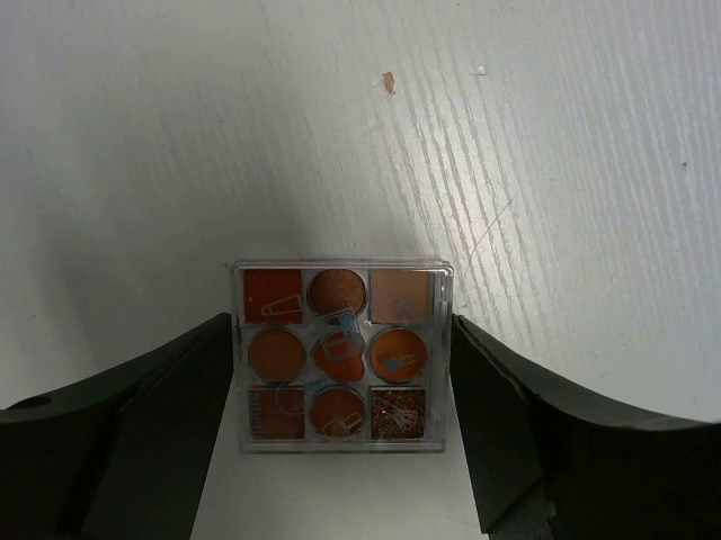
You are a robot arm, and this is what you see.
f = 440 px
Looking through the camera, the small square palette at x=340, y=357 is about 140 mm away.
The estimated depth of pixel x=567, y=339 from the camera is 153 mm.
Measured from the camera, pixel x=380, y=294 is 138 mm away.
